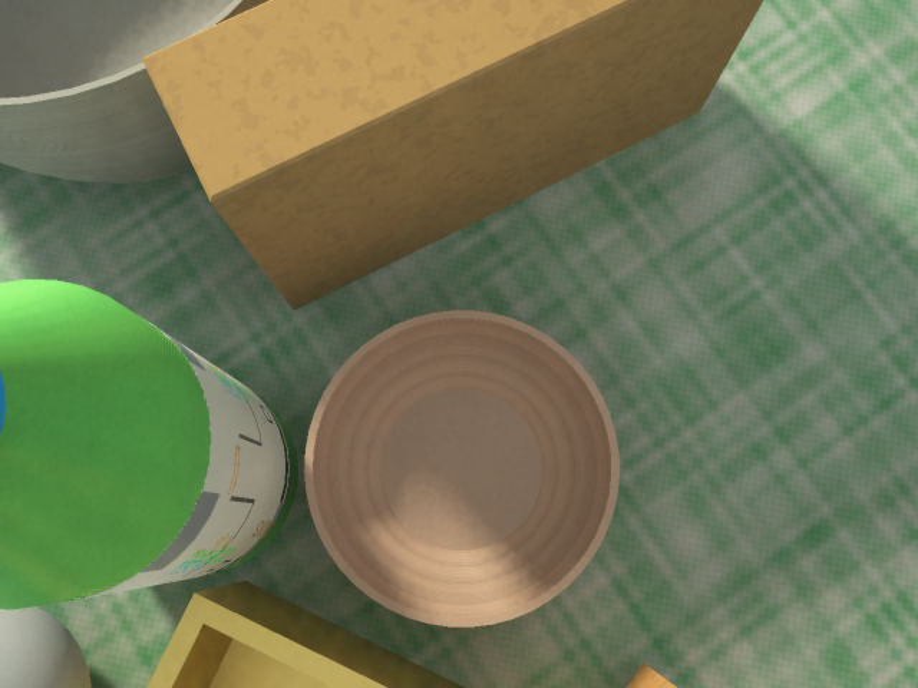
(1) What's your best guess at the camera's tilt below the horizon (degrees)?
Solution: 78 degrees.
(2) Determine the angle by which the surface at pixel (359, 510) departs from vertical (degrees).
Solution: 46 degrees.
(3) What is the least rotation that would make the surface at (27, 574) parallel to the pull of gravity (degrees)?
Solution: 27 degrees.
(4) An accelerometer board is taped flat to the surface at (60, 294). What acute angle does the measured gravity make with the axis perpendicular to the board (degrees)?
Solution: 63 degrees.
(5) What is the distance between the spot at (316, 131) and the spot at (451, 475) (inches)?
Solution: 4.6in.
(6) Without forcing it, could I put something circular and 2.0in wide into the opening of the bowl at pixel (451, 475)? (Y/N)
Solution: Y.
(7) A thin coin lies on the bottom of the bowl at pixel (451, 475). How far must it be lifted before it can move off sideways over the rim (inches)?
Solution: 0.8in.
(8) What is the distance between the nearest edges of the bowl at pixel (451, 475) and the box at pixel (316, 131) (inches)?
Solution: 0.9in.
